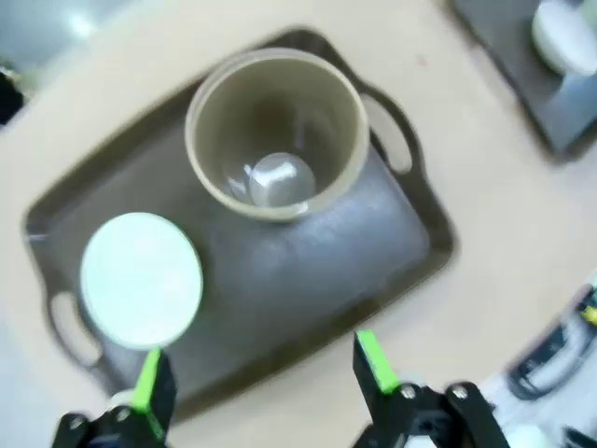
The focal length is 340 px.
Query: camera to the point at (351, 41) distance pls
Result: Around 0.329 meters.
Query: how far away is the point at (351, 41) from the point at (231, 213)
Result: Around 0.228 meters.
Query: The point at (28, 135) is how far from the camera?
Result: Around 0.331 meters.
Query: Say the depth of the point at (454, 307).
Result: Around 0.321 meters.
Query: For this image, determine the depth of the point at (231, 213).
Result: Around 0.322 meters.
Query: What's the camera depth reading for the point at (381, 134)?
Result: Around 0.326 meters.
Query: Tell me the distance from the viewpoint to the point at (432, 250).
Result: Around 0.316 meters.
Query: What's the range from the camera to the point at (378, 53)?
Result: Around 0.329 meters.
